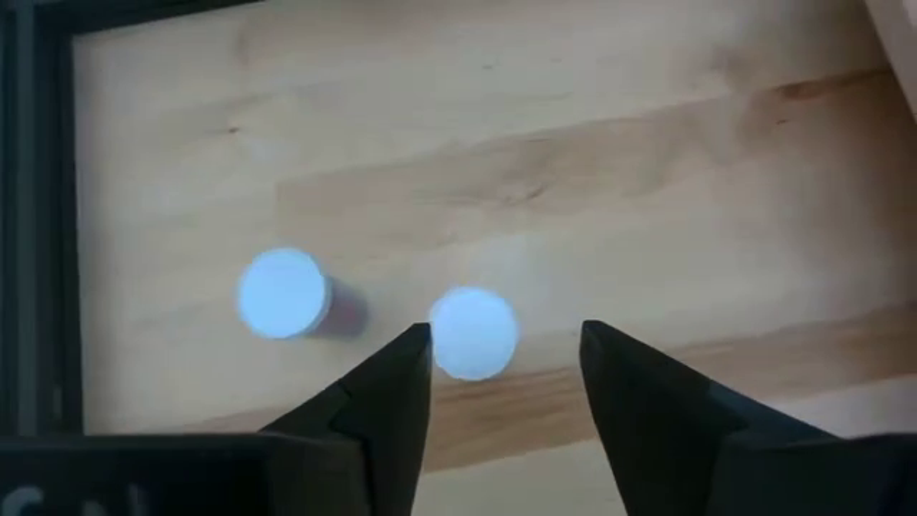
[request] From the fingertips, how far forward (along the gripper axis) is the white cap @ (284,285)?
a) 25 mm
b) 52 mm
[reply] a
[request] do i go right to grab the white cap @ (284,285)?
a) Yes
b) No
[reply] b
